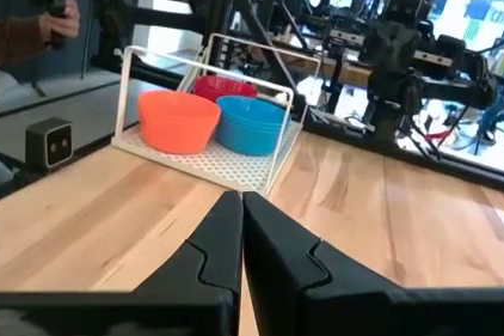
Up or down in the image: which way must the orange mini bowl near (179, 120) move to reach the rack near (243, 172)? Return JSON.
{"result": "down"}
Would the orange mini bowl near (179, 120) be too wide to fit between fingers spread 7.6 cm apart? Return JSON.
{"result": true}
